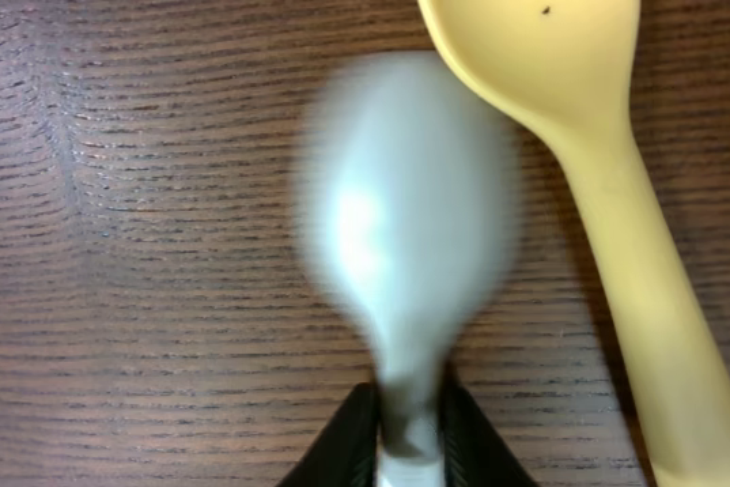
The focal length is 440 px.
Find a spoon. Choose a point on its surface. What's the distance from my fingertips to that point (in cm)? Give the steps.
Where the fingertips would meet: at (408, 405), depth ≈ 9.5 cm
Spoon: at (408, 182), depth ≈ 8.7 cm
Ahead = object depth − fingertip depth = 8.7 − 9.5 = -0.8 cm
Right of the fingertips ≈ 0.0 cm
Down from the fingertips ≈ -4.7 cm
Total distance = √(ahead² + right² + down²) = √((-0.8)² + 0.0² + (-4.7)²) = 4.8 cm
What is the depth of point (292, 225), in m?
0.090
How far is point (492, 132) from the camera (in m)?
0.084
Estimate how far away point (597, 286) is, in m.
0.091
